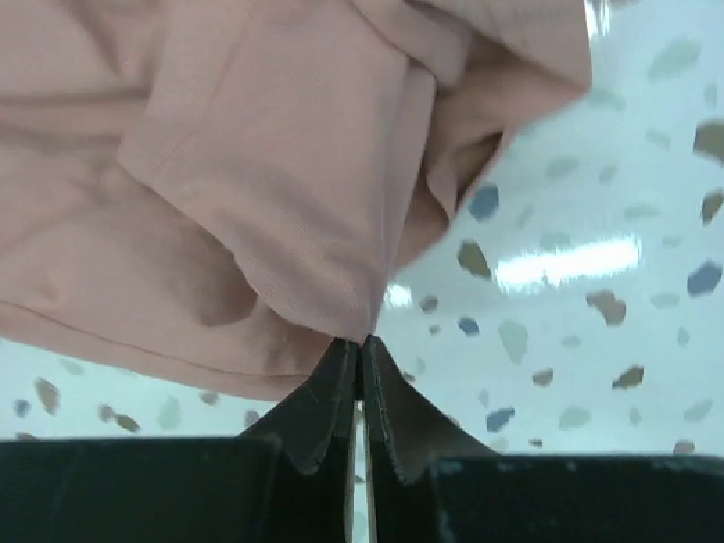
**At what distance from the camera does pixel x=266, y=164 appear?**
18.5 centimetres

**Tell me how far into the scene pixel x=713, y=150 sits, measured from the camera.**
22.0 centimetres

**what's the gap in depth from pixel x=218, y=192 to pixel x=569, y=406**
6.6 centimetres

